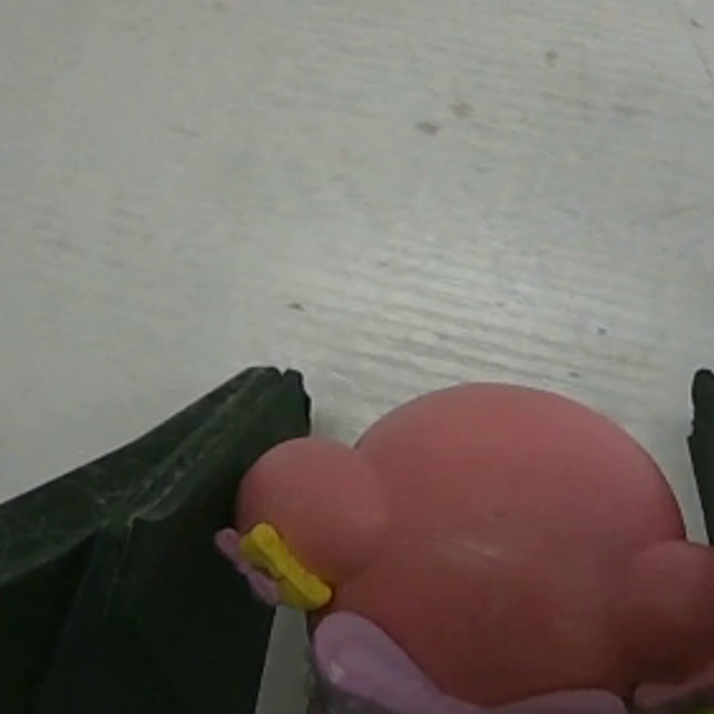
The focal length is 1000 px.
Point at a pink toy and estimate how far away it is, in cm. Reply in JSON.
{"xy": [494, 573], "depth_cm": 9.7}
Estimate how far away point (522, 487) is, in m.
0.11
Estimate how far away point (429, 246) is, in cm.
17.6
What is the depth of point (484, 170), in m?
0.18
